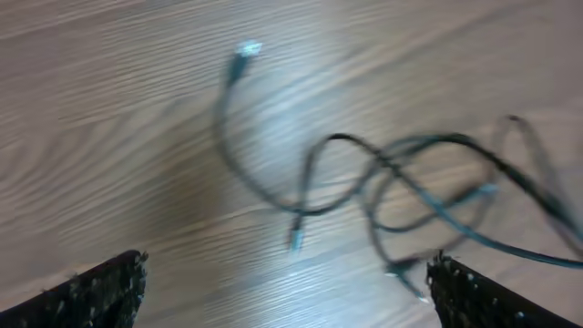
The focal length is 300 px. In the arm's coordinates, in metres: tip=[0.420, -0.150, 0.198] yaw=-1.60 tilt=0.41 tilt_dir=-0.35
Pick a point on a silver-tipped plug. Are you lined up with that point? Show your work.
Silver-tipped plug: at (246, 50)
Spot straight below the gripper: (263, 184)
Error right in the picture ≈ -0.017 m
Error up in the picture ≈ 0.129 m
Picture right, in the arm's axes = (cos(yaw), sin(yaw)) = (cos(-1.60), sin(-1.60)) = (-0.029, -1.000)
Picture up, in the arm's axes = (-sin(yaw), cos(yaw)) = (1.000, -0.029)
Move = error right × picture right + error up × picture up = -0.017 × (-0.029, -1.000) + 0.129 × (1.000, -0.029) = (0.129, 0.013) m
New position = tip + move = (0.420, -0.150) + (0.129, 0.013) = (0.549, -0.137) m
Length of the move = √(0.129² + 0.013²) = 0.130 m
Lined up (within 0.02 m)? 0.130 ≥ 0.02, so no
